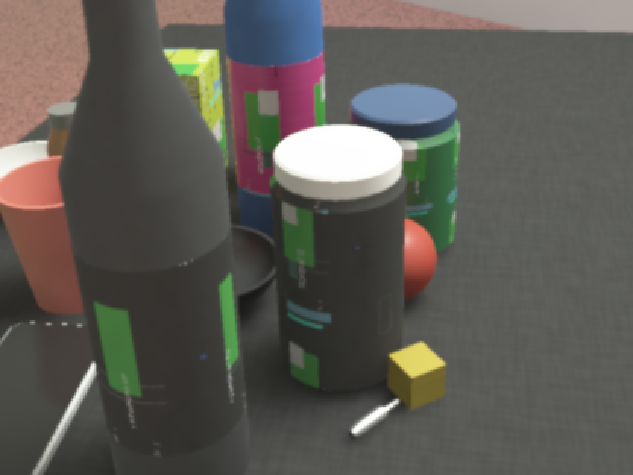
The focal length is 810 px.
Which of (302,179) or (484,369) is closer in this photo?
(302,179)

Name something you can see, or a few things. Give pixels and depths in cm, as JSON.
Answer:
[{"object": "plug", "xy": [371, 421], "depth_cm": 47.3}, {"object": "cube", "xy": [416, 375], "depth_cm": 48.2}, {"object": "jar", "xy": [339, 255], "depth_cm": 45.0}, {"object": "bottle", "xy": [270, 37], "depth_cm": 58.1}]

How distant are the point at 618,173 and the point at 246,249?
365mm

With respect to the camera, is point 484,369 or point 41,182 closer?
point 484,369

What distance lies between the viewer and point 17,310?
592 mm

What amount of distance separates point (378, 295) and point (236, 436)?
4.47 inches

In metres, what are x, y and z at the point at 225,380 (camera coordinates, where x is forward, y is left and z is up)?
(0.407, 0.046, -0.071)

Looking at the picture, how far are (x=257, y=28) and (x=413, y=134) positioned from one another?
137mm

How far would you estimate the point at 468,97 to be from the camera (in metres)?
0.936

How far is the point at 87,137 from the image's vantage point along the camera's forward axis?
0.337 m

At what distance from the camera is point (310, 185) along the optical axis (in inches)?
17.13

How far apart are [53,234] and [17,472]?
163mm

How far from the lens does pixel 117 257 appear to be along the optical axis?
13.82 inches

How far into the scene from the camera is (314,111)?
0.626 m

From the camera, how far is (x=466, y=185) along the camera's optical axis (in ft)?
2.439

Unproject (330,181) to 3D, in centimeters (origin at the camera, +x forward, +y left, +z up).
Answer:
(43.0, -0.7, 3.0)

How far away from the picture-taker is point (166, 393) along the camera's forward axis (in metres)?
0.390
